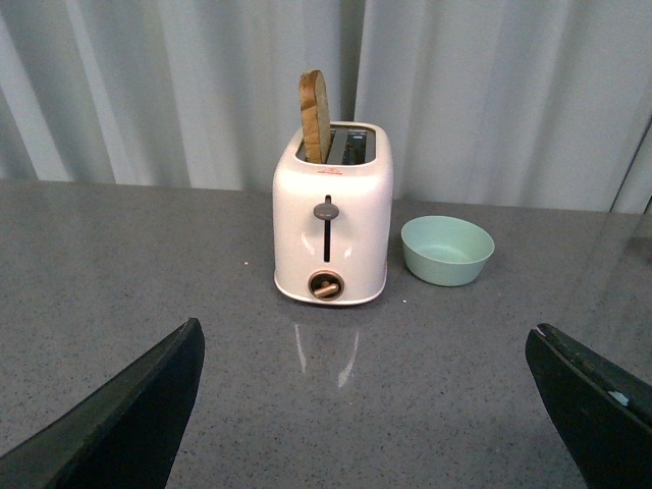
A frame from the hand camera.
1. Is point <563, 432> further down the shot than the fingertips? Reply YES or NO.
YES
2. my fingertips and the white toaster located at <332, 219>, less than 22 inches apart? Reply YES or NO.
YES
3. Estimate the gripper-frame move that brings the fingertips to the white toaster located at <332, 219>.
0.1 inches left, then 3.7 inches down, then 10.4 inches forward
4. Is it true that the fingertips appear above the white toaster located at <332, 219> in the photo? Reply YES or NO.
NO
